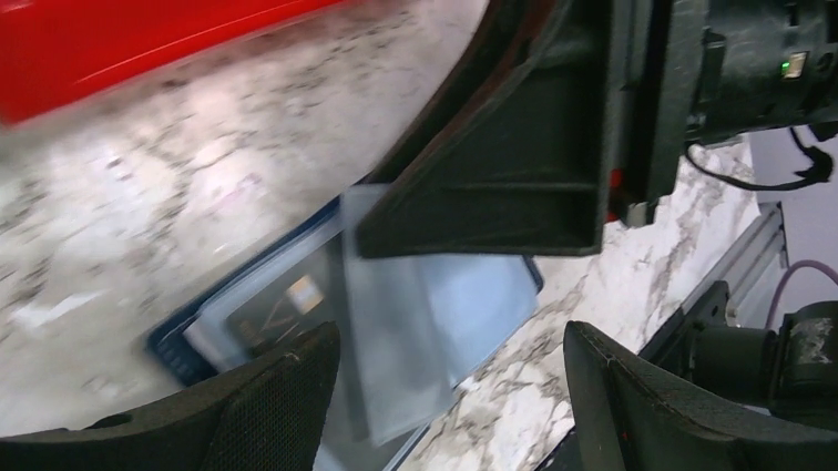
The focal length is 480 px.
Query: side-to-side offset of the dark credit card near (x=290, y=301) from fingertips
Result: left 6 centimetres
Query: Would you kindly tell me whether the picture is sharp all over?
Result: No, parts of it are blurry, especially toward the left side.
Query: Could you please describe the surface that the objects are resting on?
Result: It is a pale surface with a marble-like pattern of grey and brownish veins.
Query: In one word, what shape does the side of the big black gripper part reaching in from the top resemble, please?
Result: Triangle
